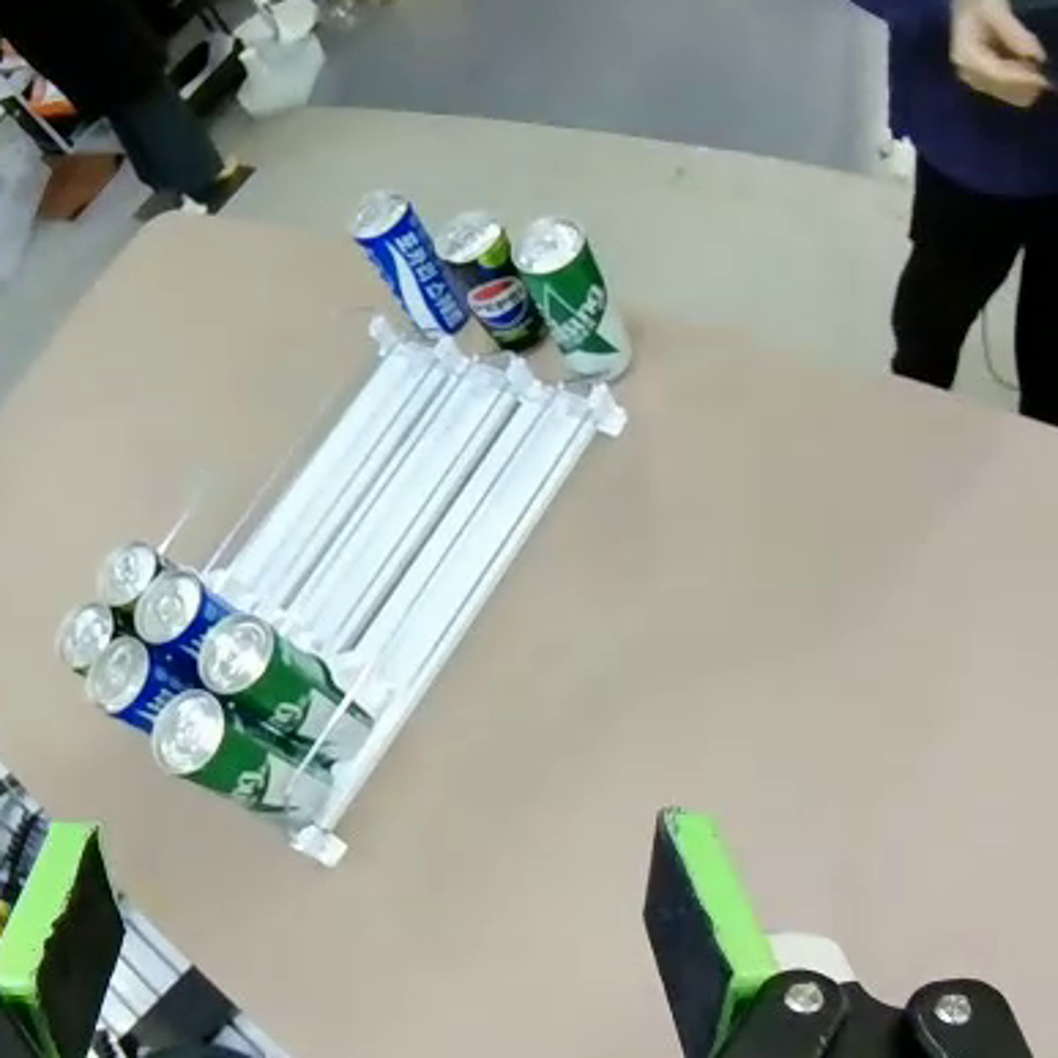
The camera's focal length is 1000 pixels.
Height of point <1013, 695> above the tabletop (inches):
0.0
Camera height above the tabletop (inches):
22.8
